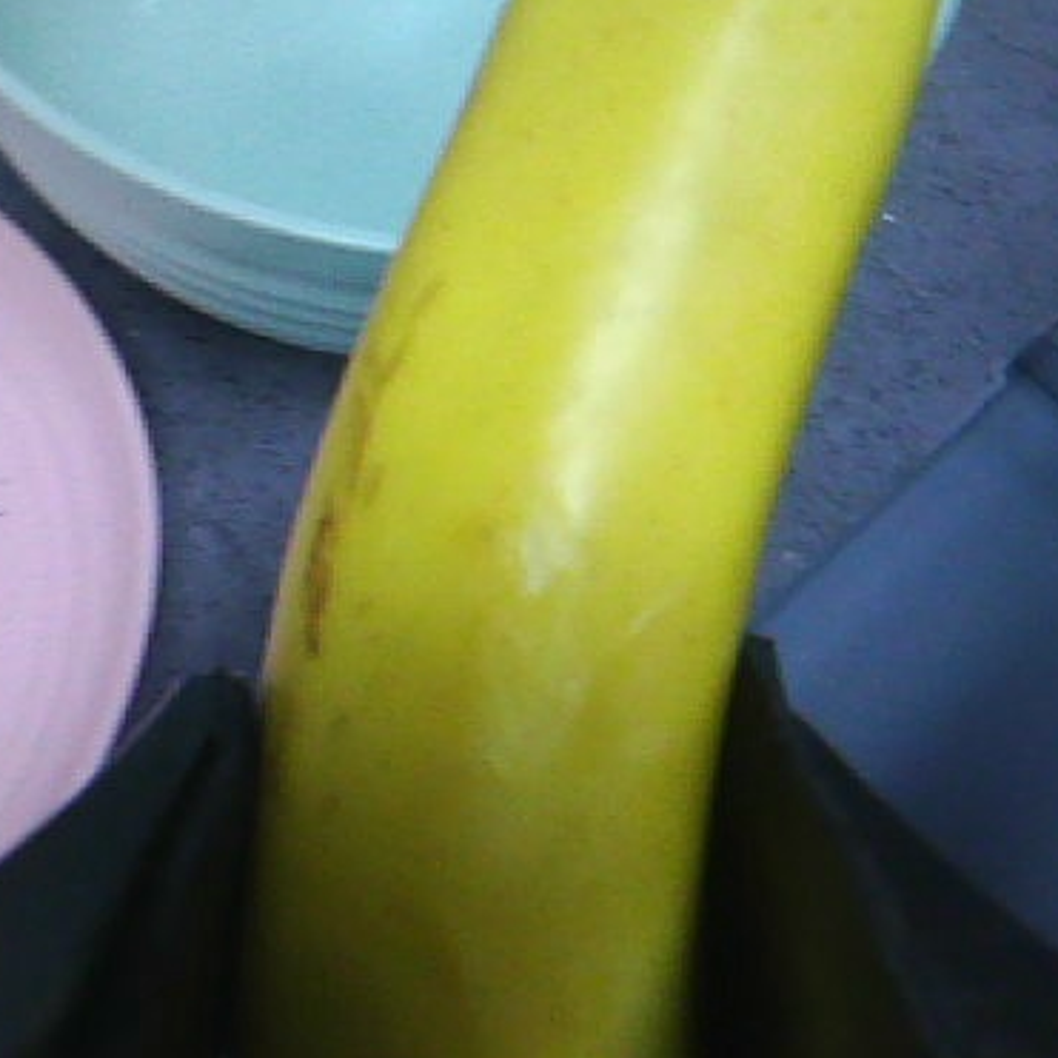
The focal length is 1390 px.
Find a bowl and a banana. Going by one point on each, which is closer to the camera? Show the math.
Bowl: pixel (223, 55), depth ≈ 32.1 cm
Banana: pixel (526, 543), depth ≈ 10.4 cm
Comparison: 10.4 < 32.1
Answer: banana
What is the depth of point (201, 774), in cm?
10.5
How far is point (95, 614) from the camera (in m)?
0.259
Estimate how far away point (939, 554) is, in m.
0.357
